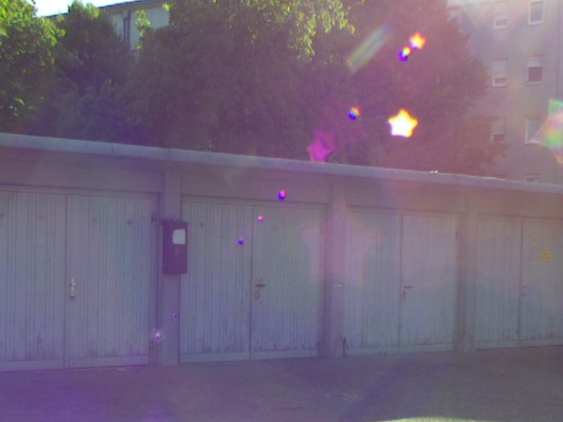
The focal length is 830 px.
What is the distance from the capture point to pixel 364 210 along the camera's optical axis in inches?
521

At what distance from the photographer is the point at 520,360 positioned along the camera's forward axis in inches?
506

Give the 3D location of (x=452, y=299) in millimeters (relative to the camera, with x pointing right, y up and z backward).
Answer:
(2822, -1434, -14220)

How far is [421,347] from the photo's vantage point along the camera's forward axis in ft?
45.1

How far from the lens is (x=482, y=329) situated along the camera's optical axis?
1463cm

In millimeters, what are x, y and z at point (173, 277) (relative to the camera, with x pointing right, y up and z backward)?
(-1460, -866, -11139)

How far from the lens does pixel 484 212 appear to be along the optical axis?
14.8 metres

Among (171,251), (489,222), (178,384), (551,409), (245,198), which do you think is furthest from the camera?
(489,222)

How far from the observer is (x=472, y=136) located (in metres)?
37.9

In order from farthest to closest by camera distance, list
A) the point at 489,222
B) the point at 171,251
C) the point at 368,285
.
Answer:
the point at 489,222 > the point at 368,285 > the point at 171,251

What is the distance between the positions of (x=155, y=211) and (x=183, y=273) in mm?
918

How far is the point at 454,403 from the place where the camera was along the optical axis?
890cm

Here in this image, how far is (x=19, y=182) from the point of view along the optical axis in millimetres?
10122

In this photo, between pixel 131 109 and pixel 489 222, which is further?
pixel 131 109

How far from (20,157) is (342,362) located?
5.19 m

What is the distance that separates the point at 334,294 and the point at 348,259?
2.15 feet

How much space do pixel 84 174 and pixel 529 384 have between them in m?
6.12

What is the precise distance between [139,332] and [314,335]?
291 centimetres

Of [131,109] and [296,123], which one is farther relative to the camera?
[131,109]

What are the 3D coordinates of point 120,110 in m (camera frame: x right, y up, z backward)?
(-4.36, 2.59, -22.23)

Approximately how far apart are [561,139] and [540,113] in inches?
66.5

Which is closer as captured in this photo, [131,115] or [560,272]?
[560,272]

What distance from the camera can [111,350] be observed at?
1072 centimetres
